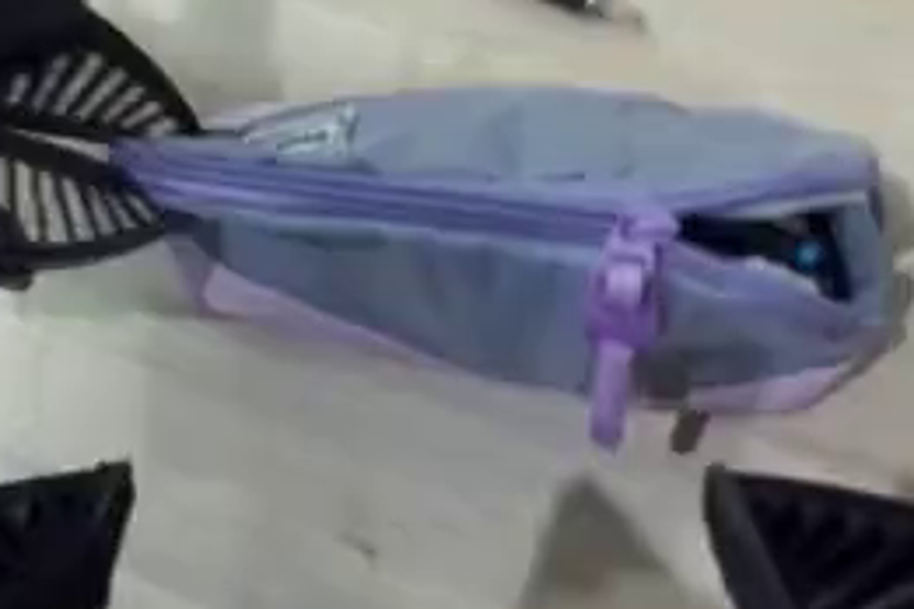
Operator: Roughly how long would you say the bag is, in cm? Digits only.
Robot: 21.3
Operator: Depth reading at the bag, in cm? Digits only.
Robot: 31.2
